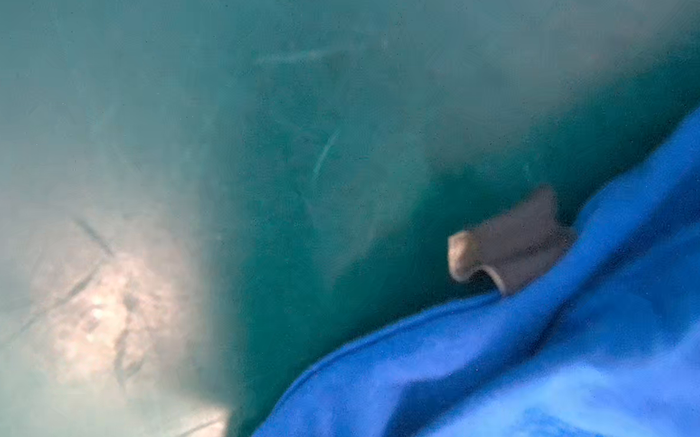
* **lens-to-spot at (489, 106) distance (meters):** 0.074
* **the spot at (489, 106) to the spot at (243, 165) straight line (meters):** 0.045
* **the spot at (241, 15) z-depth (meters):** 0.063
